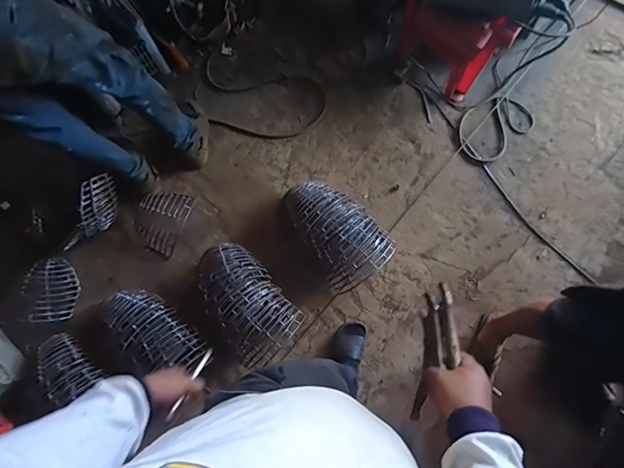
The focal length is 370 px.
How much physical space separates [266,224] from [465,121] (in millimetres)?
925

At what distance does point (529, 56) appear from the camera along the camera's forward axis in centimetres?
153.7

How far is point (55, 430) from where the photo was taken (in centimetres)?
40.0

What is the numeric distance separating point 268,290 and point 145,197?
60.0cm

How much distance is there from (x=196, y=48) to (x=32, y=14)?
0.902 meters

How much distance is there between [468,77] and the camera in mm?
1464

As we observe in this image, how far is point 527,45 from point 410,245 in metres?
1.060

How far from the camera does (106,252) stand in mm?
1454

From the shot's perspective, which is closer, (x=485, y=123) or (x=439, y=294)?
(x=439, y=294)

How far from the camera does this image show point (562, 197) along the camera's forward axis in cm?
136.5

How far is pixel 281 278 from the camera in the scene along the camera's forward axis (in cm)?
160.2

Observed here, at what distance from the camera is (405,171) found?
145.2cm

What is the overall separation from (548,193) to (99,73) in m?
1.599

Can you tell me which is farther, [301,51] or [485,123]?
[301,51]

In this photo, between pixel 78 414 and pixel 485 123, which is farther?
pixel 485 123

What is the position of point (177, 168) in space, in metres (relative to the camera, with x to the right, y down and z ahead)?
(-0.525, -0.258, 1.502)

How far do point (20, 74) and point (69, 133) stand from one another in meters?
0.261

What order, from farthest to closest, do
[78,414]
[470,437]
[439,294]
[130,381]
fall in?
1. [439,294]
2. [130,381]
3. [78,414]
4. [470,437]

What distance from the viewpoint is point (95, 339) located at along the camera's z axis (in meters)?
1.187

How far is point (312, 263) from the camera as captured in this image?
1.615 meters

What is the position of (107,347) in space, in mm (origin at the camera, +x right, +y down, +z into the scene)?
(-616, 345, 1169)

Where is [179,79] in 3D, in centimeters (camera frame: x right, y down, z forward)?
(-59.1, -69.7, 171.3)

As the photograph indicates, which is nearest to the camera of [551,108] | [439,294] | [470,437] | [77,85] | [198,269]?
[470,437]
